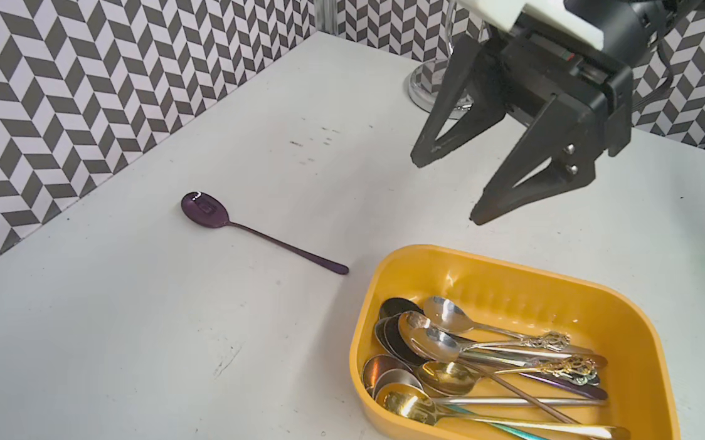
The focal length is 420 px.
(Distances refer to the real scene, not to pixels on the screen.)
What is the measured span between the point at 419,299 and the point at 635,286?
236 mm

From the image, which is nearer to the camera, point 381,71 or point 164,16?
point 164,16

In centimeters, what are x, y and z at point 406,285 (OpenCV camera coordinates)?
(5.7, 6.5, 43.5)

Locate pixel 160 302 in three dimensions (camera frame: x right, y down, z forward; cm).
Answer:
(-19.4, 8.0, 42.8)

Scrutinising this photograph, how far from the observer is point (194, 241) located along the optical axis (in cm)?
48.3

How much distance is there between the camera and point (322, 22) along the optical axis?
0.86m

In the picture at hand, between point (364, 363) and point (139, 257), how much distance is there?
278mm

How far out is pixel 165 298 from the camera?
0.43 metres

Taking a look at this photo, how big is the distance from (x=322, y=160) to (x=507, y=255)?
264mm

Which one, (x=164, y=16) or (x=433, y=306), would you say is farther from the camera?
(x=164, y=16)

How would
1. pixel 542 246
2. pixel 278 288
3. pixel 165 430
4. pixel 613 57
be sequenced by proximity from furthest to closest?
pixel 542 246 → pixel 278 288 → pixel 165 430 → pixel 613 57

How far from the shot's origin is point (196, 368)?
382 millimetres

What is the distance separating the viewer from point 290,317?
1.366 ft

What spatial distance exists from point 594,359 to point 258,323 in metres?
0.32

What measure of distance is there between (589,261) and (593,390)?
155 mm

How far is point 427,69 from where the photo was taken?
729 mm

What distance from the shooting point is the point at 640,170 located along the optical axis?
582 millimetres

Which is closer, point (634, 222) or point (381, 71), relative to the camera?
point (634, 222)

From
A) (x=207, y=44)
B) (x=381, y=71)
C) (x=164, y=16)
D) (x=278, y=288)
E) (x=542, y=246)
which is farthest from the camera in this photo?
(x=381, y=71)

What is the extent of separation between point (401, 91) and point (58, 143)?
19.51 inches

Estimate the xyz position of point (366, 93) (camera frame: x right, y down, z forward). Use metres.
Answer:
(0.026, -0.197, 0.708)

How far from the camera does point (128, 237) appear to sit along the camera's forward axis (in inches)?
19.20

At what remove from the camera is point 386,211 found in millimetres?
516
